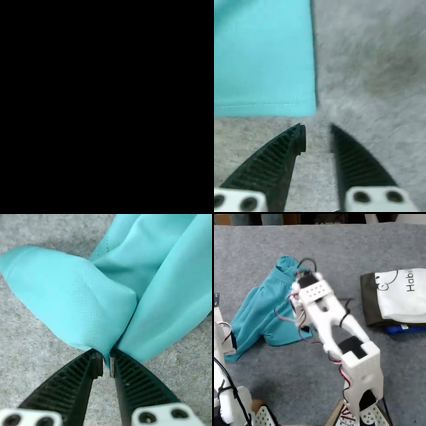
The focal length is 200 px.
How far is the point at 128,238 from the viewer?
0.13 meters

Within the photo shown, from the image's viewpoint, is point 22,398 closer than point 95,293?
No

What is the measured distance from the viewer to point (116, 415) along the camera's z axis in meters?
0.18

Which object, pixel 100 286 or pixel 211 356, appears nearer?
pixel 100 286

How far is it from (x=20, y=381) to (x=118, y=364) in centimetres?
10.6

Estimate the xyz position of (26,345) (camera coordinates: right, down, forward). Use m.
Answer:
(-0.064, 0.021, 0.166)

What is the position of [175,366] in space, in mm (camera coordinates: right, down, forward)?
(58, 38, 167)

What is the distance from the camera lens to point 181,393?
17.5 cm

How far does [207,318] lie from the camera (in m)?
0.15

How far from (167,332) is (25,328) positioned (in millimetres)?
109

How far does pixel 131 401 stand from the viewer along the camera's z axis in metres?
0.09

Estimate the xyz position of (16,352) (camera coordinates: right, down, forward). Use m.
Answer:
(-0.073, 0.027, 0.168)

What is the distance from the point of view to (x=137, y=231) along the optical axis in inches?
4.96

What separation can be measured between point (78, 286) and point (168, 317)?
62 millimetres

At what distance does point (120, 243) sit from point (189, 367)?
0.11 m

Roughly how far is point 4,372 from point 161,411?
5.77 inches

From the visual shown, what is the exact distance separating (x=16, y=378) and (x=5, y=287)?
0.08 meters

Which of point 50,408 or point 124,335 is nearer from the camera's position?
point 50,408

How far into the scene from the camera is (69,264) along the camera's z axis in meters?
0.12

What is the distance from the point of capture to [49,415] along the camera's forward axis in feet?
0.24

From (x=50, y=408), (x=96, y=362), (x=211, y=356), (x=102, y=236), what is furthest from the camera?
(x=211, y=356)

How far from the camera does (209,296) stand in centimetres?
12.9

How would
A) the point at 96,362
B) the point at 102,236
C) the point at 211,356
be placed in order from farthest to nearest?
1. the point at 211,356
2. the point at 102,236
3. the point at 96,362
